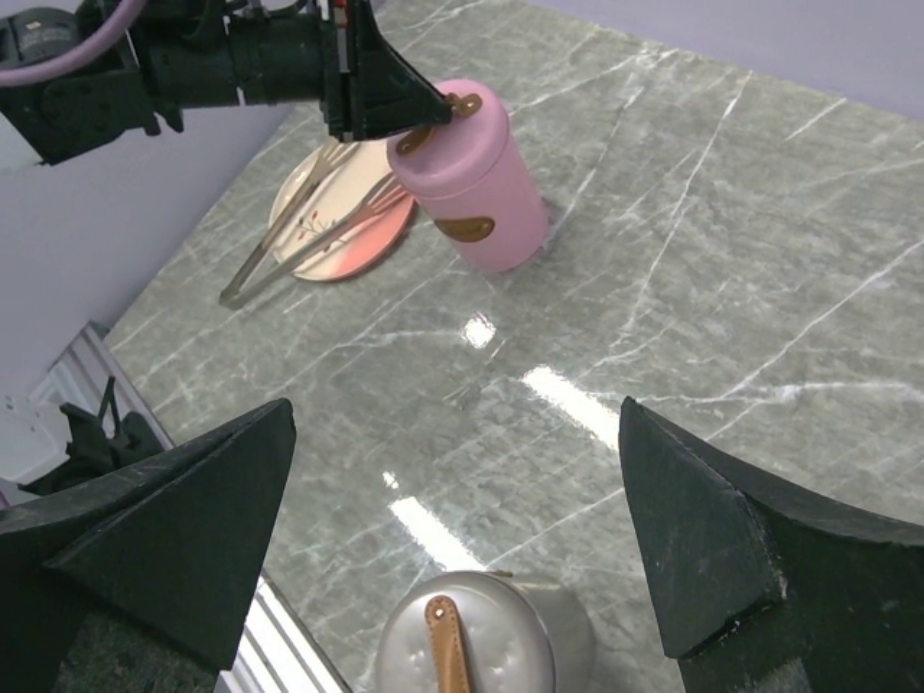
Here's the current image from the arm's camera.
farther item, the tan leather strap at (441, 612) vs the round plate at (361, 249) = The round plate.
Euclidean the tan leather strap at (441, 612)–the canister at (464, 169) = 32.1 cm.
the canister at (464, 169) width estimate = 9.3 cm.
